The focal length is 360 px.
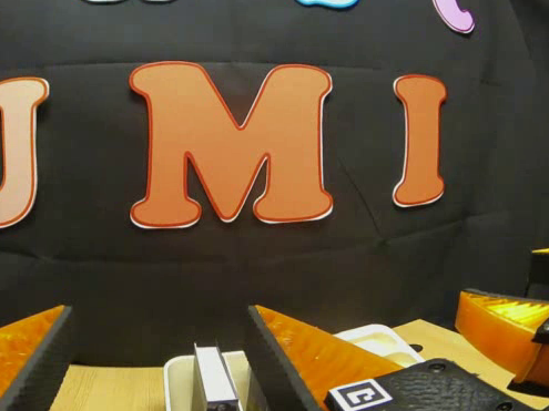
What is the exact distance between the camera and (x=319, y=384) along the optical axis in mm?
96

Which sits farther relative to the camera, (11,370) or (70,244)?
(70,244)

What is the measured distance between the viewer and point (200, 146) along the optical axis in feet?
1.891

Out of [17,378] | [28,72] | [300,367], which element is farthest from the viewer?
[28,72]

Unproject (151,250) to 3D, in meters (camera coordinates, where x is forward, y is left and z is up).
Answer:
(0.598, 0.212, -0.096)

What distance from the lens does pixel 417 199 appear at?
2.516ft

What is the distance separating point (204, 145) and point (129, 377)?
57.4cm

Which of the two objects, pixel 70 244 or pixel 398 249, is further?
pixel 398 249

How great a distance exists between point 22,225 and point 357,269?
679 millimetres

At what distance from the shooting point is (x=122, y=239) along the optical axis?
576mm

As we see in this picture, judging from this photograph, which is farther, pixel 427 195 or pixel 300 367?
pixel 427 195

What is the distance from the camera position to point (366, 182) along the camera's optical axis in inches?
27.70

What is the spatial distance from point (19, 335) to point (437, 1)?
1.032 m

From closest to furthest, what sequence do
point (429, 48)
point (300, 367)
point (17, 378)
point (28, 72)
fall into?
point (17, 378)
point (300, 367)
point (28, 72)
point (429, 48)

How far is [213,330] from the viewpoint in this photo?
695mm

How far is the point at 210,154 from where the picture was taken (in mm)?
584

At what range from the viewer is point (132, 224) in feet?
1.882

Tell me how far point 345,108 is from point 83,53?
50.3 centimetres

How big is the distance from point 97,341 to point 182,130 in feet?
1.721

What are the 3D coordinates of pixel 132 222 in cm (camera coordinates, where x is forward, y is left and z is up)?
(57.0, 23.8, -3.7)

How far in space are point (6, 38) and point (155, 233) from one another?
51.2 cm

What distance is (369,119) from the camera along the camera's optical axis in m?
0.685

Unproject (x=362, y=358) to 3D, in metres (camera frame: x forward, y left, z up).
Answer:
(0.111, -0.034, -0.060)
